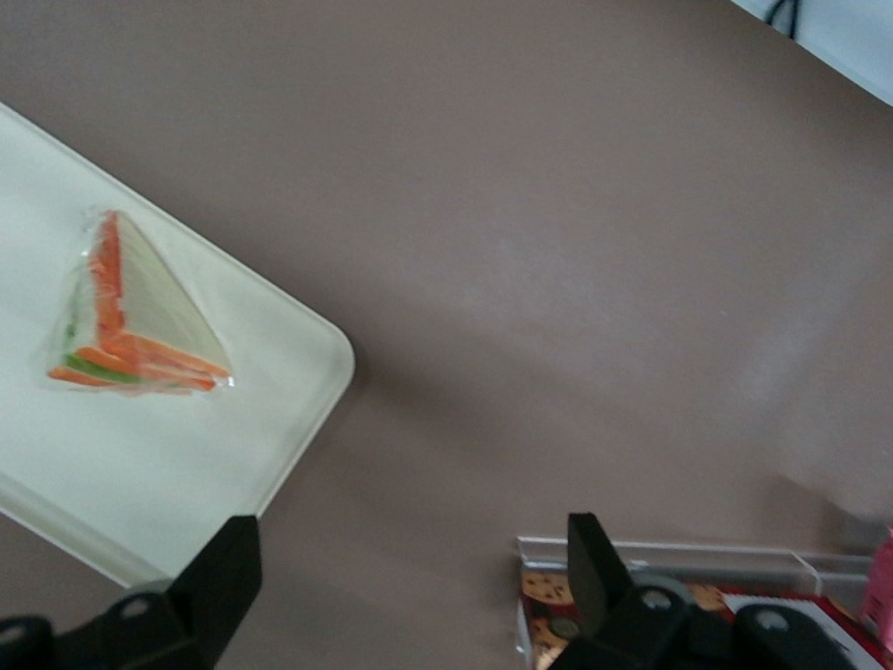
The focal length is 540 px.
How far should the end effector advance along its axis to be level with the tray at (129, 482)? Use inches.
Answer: About 10.2 inches.
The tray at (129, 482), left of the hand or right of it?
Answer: Left.
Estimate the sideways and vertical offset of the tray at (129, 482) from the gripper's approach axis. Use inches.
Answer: Left: 9.9 inches / down: 3.9 inches.
